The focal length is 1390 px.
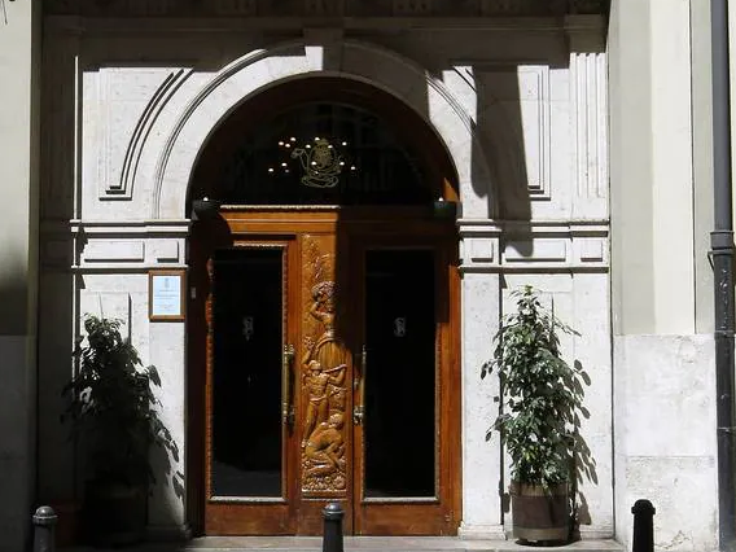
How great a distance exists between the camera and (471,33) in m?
12.3

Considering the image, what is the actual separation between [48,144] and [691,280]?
5.66 m

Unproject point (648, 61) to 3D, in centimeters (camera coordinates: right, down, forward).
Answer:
(236, -181, 1166)

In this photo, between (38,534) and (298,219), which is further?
(298,219)

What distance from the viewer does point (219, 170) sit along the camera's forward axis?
493 inches

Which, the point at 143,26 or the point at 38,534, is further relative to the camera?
the point at 143,26

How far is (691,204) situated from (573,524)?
291 centimetres

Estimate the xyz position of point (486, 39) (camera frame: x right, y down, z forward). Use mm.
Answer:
(1055, -2103, 12327)

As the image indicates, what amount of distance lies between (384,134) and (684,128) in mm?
2693

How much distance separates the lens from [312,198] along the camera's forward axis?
40.9 ft

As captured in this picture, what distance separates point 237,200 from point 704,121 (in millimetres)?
4133

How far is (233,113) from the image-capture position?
40.5 ft

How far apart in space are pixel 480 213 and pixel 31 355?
159 inches

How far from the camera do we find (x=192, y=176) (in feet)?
40.2

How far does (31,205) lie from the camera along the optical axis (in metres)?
11.6

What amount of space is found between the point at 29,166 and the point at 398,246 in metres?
3.27

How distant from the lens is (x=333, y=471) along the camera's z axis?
12180 millimetres

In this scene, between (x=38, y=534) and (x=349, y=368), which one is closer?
(x=38, y=534)

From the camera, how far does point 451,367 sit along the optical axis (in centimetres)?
1226

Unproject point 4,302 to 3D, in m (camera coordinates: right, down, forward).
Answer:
(-2.98, 0.22, 11.39)

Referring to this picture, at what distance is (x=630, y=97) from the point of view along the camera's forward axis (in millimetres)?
11660
